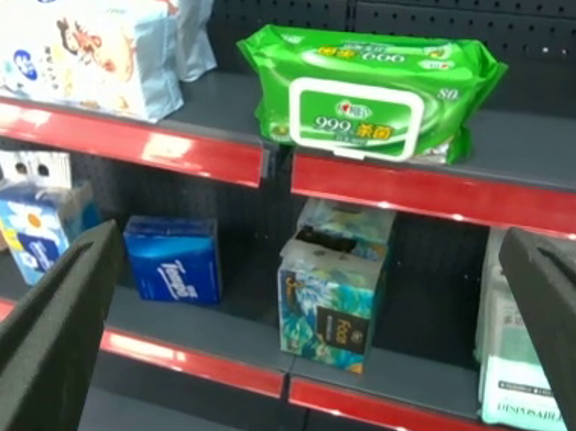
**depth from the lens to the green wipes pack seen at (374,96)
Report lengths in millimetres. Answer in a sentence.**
The distance from the camera to the green wipes pack seen at (374,96) is 418 millimetres.

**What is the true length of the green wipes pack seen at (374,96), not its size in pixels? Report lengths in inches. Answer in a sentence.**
The longest side of the green wipes pack seen at (374,96) is approximately 7.3 inches.

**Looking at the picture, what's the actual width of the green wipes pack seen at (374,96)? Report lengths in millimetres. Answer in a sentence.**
Measured across, the green wipes pack seen at (374,96) comes to 106 millimetres.

